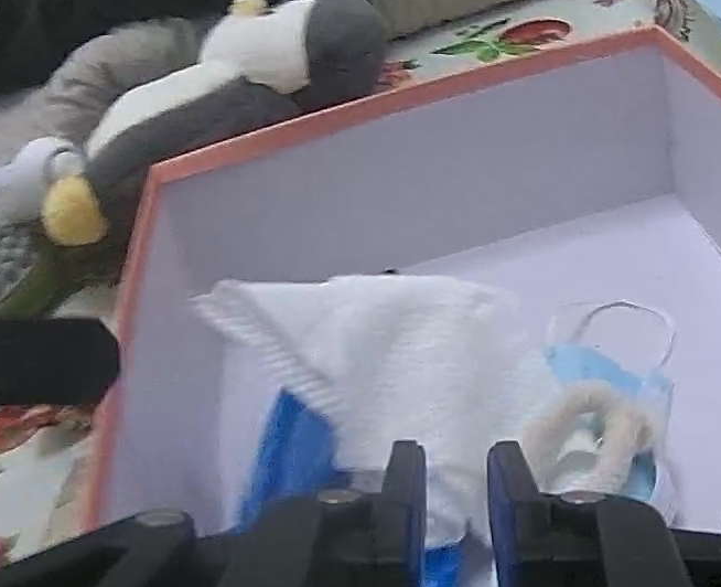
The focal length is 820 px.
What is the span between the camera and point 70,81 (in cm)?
74.6

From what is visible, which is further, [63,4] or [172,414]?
[63,4]

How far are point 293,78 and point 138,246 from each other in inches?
10.05

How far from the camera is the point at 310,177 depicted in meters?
0.471

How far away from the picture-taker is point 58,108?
29.64 inches

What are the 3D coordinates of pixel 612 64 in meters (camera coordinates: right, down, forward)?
(0.144, -0.133, 0.445)

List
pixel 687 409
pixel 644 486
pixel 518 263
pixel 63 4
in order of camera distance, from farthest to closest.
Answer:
1. pixel 63 4
2. pixel 518 263
3. pixel 687 409
4. pixel 644 486

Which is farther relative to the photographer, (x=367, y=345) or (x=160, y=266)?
(x=160, y=266)

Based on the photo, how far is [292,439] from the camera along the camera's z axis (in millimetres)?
313

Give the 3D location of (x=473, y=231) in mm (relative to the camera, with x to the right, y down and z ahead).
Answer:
(70, -39, 503)

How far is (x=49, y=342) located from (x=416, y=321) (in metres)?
0.203

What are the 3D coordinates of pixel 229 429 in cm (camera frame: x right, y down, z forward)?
(-7.3, 7.6, 44.9)

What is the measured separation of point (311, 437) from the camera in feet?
1.023

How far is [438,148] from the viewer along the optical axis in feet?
1.537

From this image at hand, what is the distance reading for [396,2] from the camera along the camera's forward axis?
766 millimetres

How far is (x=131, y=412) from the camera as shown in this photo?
0.332 metres

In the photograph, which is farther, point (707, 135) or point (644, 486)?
point (707, 135)

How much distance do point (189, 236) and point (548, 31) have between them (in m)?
0.438

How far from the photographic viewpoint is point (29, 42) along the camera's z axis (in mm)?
792

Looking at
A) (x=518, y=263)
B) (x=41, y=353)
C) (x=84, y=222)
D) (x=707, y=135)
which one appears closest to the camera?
(x=41, y=353)

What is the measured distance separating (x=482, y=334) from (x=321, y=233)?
173 mm

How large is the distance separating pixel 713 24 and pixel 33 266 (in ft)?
1.700

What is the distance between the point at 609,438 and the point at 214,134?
35.8cm
